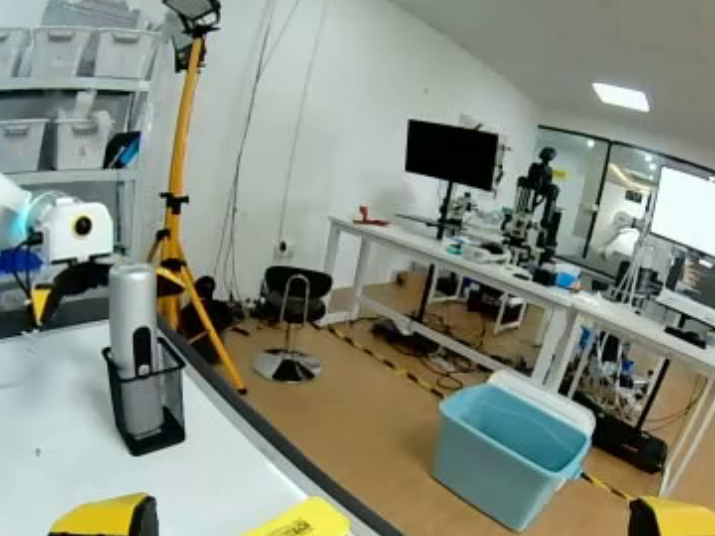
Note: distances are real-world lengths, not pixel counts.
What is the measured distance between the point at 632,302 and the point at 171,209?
8.089 feet

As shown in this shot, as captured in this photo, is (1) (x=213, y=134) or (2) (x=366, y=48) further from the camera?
(2) (x=366, y=48)

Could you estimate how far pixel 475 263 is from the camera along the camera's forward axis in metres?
1.996

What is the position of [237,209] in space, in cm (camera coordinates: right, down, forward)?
(-82.1, -41.2, 277.1)

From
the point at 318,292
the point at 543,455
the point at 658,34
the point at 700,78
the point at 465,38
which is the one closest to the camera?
the point at 543,455

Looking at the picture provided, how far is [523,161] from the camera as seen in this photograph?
5.504 m

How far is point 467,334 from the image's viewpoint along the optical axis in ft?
10.284

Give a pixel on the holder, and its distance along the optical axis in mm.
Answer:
[149,400], 379 mm

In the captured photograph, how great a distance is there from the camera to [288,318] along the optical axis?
1.889 meters

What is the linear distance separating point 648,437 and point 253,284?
9.113 feet

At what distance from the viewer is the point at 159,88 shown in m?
2.150

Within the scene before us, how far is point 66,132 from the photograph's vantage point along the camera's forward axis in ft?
4.727

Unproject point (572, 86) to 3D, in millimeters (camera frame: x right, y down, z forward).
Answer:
(2471, -2256, 4179)

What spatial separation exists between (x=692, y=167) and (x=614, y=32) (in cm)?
277.0

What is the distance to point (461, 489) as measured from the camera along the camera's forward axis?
4.480ft

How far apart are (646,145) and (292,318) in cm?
522.4

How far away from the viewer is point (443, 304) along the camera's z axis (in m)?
3.830

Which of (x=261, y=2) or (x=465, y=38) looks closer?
(x=261, y=2)
